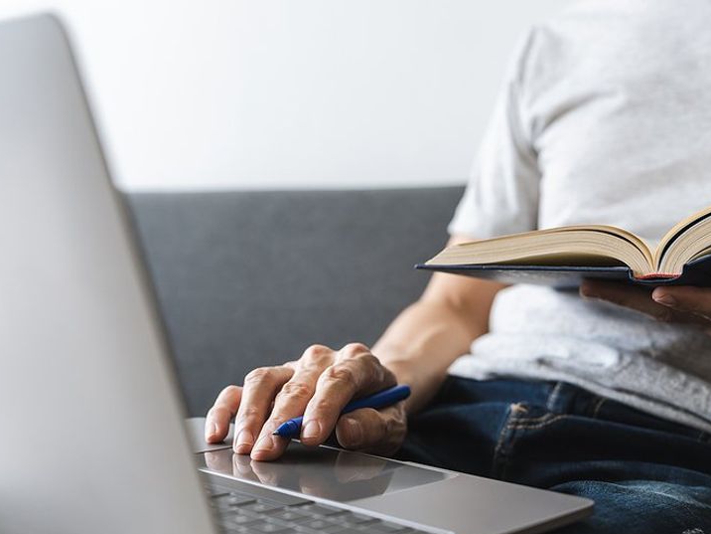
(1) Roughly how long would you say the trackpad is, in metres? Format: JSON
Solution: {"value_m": 0.178}
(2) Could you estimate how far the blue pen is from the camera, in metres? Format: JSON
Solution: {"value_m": 1.180}
